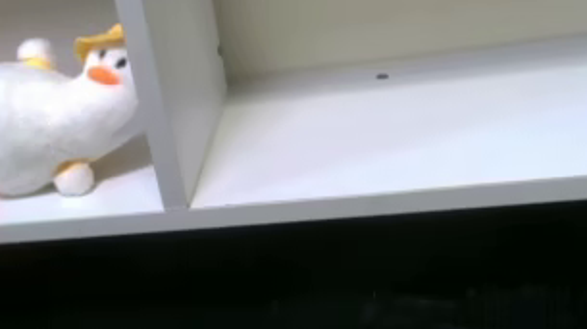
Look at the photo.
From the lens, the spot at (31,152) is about 0.331m away.
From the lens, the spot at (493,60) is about 0.461m away.
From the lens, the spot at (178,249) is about 0.440m away.
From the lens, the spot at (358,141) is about 0.370m away.
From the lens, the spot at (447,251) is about 0.408m away.
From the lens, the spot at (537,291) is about 0.369m away.
